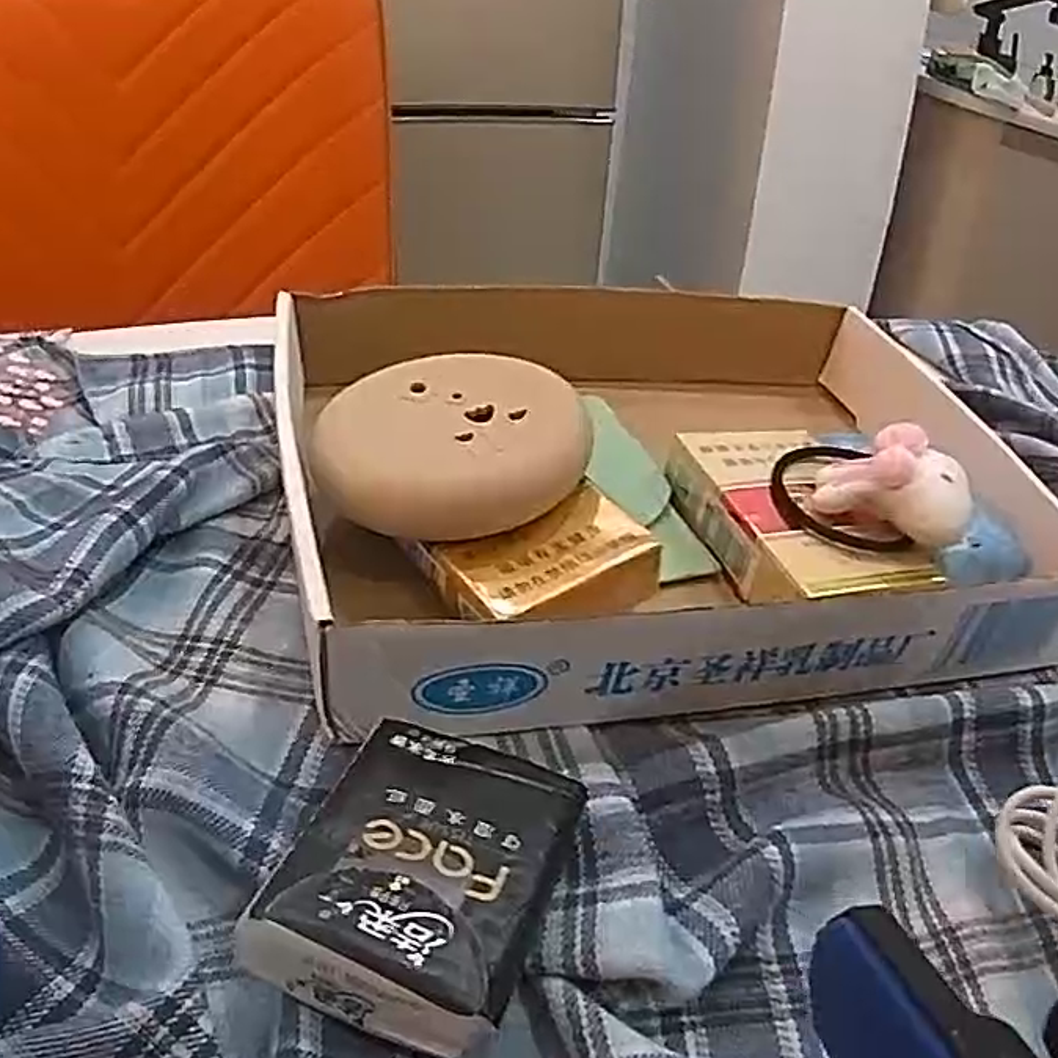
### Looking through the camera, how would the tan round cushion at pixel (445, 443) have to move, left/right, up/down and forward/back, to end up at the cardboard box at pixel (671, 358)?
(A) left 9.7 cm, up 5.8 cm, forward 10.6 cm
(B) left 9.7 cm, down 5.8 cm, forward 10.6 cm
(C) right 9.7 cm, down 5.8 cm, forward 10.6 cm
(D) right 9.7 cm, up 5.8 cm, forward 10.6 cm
D

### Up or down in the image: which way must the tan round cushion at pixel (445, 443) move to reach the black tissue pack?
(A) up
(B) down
B

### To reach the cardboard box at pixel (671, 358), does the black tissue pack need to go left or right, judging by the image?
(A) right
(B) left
A

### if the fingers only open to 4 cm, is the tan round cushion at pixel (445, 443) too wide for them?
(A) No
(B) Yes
B

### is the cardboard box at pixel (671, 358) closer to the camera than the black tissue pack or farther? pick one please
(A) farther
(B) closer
A

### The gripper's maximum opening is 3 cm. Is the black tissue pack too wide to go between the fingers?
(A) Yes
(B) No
A

